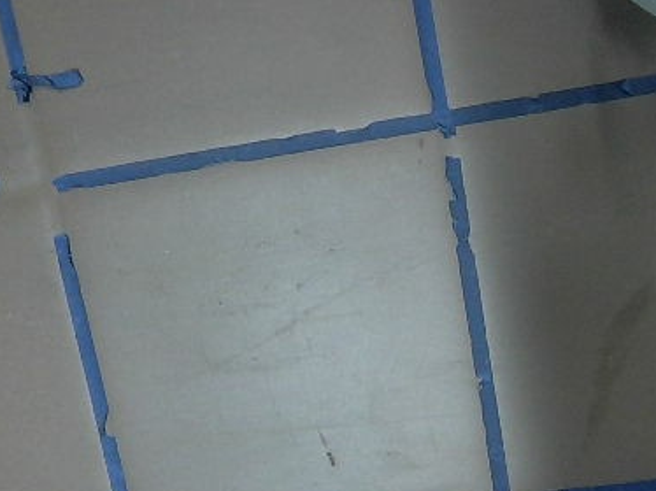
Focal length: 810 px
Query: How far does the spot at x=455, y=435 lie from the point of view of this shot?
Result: 19.4in
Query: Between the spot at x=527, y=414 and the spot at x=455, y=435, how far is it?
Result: 1.8in
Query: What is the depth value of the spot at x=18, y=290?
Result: 20.7in
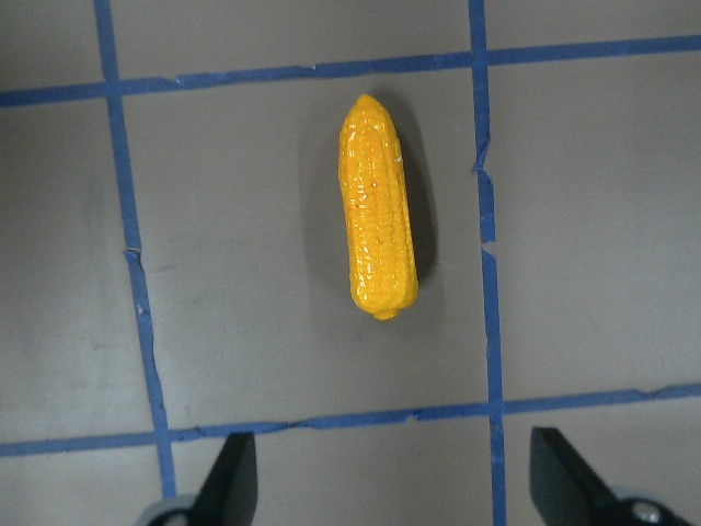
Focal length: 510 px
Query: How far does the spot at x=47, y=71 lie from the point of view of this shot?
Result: 12.6in
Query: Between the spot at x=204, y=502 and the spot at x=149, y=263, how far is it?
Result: 10.2in
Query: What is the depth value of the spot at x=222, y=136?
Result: 12.9in
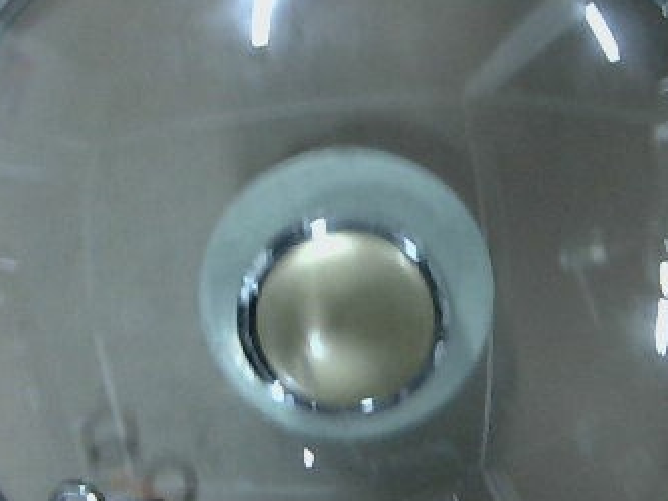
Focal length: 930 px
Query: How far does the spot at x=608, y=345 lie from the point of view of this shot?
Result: 10.2in
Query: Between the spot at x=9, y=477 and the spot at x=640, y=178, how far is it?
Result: 7.7in
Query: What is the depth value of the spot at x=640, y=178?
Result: 9.9in
